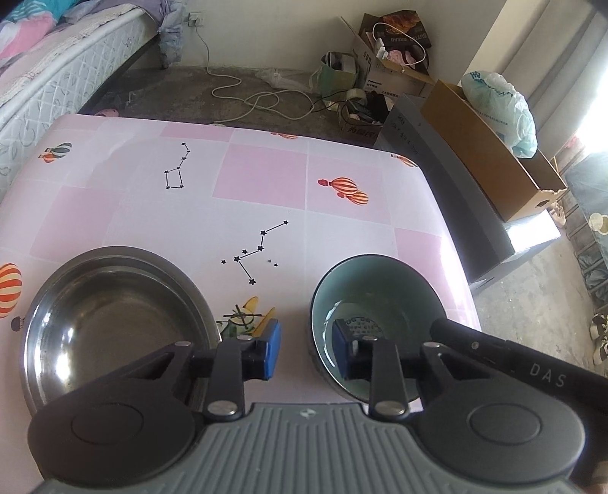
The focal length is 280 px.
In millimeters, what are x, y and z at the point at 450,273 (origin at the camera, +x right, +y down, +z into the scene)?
(169, 16, 305)

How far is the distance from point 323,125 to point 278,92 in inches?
12.91

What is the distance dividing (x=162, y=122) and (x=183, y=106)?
0.942 m

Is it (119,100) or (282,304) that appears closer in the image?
(282,304)

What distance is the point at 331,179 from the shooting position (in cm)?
33.0

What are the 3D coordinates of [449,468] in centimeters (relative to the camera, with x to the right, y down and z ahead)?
(2.7, 4.0, 3.8)

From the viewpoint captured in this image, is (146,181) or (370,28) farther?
(370,28)

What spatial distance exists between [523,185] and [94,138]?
2.501ft

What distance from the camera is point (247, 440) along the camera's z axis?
4.9cm

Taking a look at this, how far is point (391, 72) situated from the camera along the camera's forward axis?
101.6cm

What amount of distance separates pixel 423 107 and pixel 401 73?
561 millimetres

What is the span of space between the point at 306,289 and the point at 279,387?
89mm

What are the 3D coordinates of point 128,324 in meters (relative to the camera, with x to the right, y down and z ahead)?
(-0.144, 0.053, 0.192)

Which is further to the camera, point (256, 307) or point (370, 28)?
point (370, 28)

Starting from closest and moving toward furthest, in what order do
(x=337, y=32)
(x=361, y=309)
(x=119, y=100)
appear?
1. (x=361, y=309)
2. (x=119, y=100)
3. (x=337, y=32)

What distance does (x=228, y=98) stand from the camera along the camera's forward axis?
1.129 metres

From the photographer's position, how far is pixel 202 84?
1.162 m

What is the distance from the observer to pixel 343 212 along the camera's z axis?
1.009ft

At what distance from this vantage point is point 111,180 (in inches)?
10.26

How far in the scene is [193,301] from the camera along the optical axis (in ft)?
0.579

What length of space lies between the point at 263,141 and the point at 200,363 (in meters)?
0.319

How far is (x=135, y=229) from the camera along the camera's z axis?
0.790 feet

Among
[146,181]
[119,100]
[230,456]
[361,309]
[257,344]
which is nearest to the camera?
[230,456]
